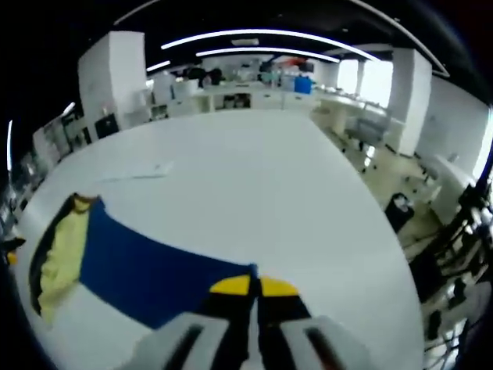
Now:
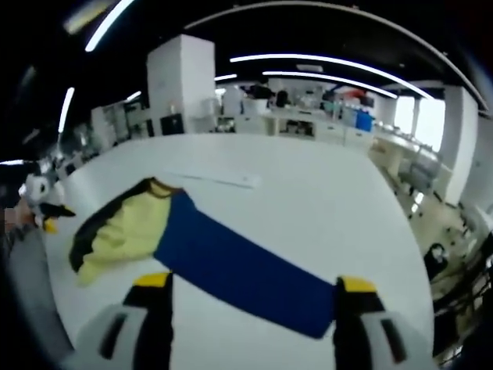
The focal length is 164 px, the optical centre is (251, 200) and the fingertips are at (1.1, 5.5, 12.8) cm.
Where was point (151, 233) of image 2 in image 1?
[75, 256]
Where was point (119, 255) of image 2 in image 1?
[58, 288]
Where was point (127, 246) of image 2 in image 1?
[59, 277]
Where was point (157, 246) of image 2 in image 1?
[80, 269]
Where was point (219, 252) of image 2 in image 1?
[129, 262]
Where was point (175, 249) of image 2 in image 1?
[95, 269]
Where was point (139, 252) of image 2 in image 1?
[68, 280]
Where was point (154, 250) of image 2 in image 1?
[78, 275]
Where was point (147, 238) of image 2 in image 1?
[72, 263]
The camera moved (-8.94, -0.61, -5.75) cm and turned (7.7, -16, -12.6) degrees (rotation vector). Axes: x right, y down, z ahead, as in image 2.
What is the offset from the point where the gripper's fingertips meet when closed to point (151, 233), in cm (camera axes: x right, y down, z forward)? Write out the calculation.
Same point in image 1: (75, 256)
Lens distortion: too large to triangulate
Estimated depth: about 28.7 cm
Right of the camera: about -20.5 cm
Down from the camera: about 6.8 cm
From the fingertips = (right, down, depth) - fingertips = (-20.5, 6.8, 28.7) - (1.1, 5.5, 12.8) = (-21.6, 1.3, 15.9) cm
Between the fingers? no
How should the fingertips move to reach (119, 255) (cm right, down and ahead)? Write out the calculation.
Same point in image 1: (58, 288)
Lens distortion: too large to triangulate
Estimated depth: about 21.4 cm
Right of the camera: about -24.0 cm
Down from the camera: about 10.0 cm
From the fingertips = (right, down, depth) - fingertips = (-24.0, 10.0, 21.4) - (1.1, 5.5, 12.8) = (-25.1, 4.5, 8.6) cm
Between the fingers? no
